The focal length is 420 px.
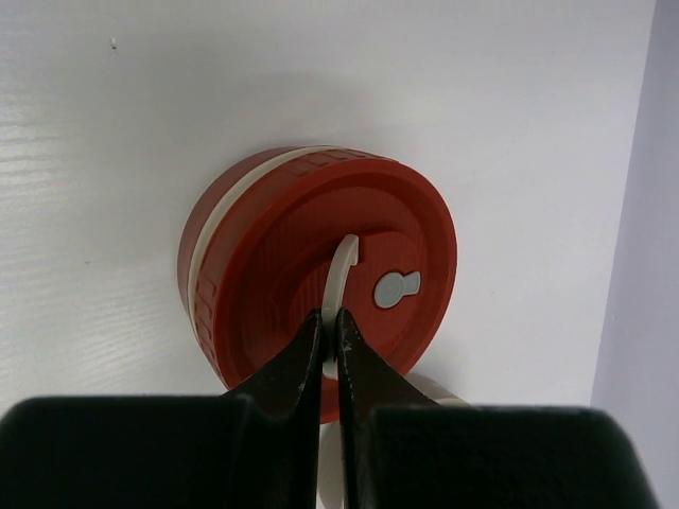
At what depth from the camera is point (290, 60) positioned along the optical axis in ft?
0.635

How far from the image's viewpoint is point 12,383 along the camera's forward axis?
171mm

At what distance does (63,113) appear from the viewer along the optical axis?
15.5 centimetres

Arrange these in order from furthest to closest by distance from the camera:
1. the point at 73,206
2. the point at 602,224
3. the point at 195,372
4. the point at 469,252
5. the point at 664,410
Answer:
the point at 664,410
the point at 602,224
the point at 469,252
the point at 195,372
the point at 73,206

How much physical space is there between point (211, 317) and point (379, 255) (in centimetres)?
6.9

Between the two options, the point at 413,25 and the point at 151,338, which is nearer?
the point at 151,338

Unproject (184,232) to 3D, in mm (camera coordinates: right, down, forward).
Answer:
(-69, -11, 185)

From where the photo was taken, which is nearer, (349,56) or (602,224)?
(349,56)

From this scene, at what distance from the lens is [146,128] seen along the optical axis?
171 millimetres

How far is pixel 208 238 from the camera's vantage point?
0.493ft

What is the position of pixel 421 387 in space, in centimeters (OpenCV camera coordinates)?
(5.6, 8.8, 28.2)

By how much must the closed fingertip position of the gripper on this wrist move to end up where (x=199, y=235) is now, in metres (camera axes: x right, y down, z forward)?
(-0.049, -0.029, 0.009)

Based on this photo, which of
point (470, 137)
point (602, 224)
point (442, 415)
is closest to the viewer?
point (442, 415)

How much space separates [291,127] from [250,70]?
0.031m

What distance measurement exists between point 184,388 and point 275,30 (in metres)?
0.179

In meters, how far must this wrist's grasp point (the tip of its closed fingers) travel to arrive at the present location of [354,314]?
0.025

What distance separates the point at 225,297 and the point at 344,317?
0.134ft

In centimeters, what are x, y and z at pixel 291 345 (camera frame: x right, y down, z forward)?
(-1.2, 2.2, 10.7)

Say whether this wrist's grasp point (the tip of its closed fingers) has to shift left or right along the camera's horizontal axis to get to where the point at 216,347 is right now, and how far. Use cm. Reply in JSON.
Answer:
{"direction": "left", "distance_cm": 3.9}

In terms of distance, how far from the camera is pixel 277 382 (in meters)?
0.083

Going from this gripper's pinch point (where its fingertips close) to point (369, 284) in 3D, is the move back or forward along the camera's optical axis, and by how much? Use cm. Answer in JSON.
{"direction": "forward", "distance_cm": 2.1}

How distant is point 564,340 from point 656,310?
0.093 metres

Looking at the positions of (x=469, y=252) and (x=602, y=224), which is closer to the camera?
(x=469, y=252)

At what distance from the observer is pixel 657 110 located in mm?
354

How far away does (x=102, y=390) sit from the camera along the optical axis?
19.0 centimetres

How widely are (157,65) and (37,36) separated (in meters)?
0.039

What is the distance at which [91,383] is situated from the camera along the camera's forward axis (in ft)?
0.613
